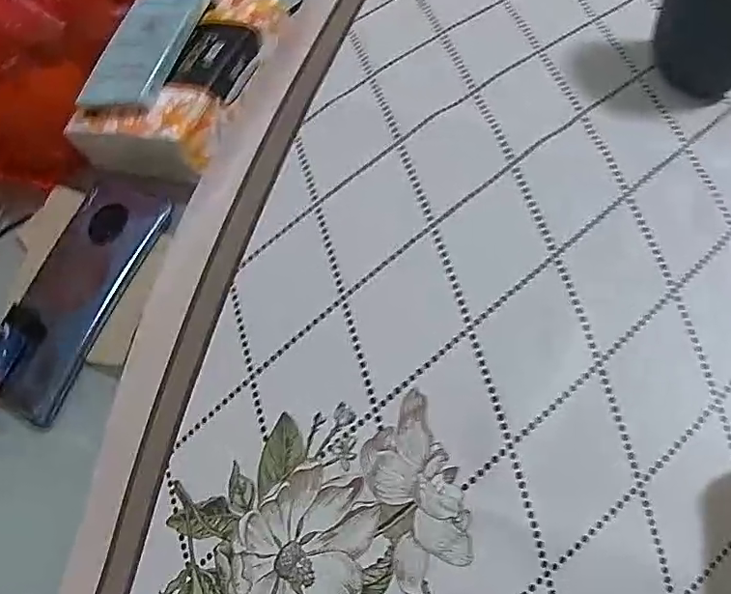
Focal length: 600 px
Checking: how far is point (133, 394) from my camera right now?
Roughly 318 mm
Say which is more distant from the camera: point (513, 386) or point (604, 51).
Point (604, 51)
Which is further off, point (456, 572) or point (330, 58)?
Point (330, 58)
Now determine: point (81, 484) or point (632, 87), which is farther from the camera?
Point (632, 87)
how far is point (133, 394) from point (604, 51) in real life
Roughly 386 mm
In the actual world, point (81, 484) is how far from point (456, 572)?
Roughly 219 mm
